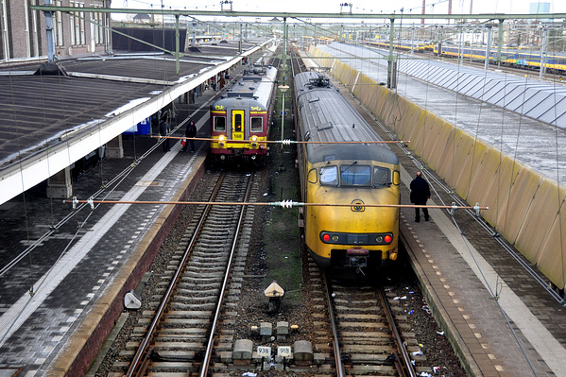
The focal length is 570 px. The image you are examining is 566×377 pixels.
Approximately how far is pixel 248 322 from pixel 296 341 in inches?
49.2

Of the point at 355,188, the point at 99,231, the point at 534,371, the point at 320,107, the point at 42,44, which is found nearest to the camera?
the point at 534,371

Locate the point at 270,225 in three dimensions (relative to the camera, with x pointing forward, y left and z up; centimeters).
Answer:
(1707, 37, -110)

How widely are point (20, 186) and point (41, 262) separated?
4.18 m

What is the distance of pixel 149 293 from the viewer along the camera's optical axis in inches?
485

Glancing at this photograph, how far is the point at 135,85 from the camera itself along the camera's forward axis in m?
21.6

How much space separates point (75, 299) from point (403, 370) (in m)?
6.11

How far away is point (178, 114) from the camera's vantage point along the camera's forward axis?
34723 millimetres

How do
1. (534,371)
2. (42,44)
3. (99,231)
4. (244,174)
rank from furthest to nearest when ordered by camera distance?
(42,44), (244,174), (99,231), (534,371)

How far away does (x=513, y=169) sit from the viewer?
1382 centimetres

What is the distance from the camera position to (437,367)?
31.1 feet

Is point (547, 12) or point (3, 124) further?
point (547, 12)

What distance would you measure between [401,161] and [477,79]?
28.3ft

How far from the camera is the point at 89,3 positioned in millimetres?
41642

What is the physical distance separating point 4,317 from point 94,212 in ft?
21.8

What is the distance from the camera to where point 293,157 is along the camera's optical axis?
2659cm

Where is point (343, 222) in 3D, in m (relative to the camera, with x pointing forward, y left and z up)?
(11.78, -1.25, -0.70)

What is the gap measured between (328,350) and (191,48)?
40186mm

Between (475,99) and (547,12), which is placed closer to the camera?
(547,12)

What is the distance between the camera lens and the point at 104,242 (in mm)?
13884

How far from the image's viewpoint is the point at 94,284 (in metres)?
11.4

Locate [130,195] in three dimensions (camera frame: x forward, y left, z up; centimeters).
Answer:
(1801, 477, -21)

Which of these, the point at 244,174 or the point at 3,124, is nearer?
the point at 3,124
